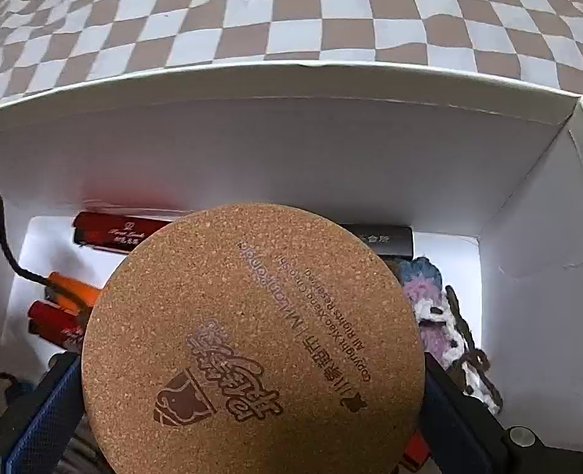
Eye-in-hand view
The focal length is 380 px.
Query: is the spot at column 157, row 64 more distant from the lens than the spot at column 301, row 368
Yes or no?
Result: yes
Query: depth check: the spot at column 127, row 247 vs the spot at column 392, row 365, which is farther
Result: spot at column 127, row 247
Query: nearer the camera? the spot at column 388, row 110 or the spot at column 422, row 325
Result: spot at column 388, row 110
